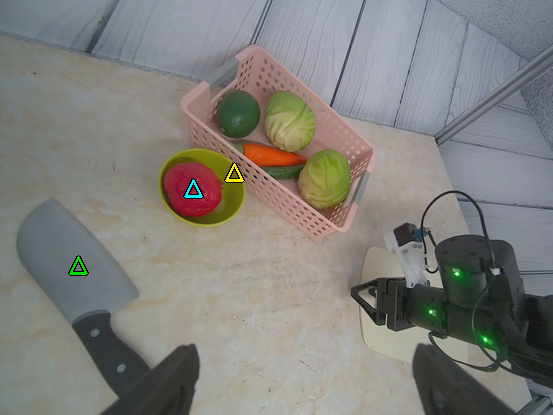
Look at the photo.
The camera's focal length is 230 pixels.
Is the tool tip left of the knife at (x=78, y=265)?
nope
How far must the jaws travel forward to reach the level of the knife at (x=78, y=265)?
0.158 m
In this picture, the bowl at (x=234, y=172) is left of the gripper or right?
left
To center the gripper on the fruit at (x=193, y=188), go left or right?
left
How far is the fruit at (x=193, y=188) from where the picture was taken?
0.294 m
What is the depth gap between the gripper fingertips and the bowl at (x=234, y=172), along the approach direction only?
0.278 m
